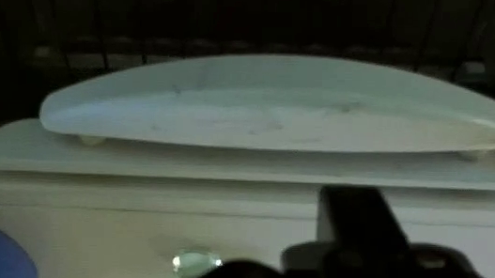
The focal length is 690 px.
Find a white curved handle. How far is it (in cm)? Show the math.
Pixel: (302, 104)
Endpoints: (281, 150), (285, 56)
Apparent size = sqrt((285 - 281)^2 + (150 - 56)^2) = 94 px
Physical size ≈ 2.7 cm
Distance from the camera = focal length * physical size / apparent size = 690 * 2.7 / 94 = 19.8 cm
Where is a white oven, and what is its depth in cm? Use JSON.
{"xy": [106, 53], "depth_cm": 37.6}
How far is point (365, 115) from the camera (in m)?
0.194
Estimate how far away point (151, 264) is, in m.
0.259
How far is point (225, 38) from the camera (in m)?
0.370
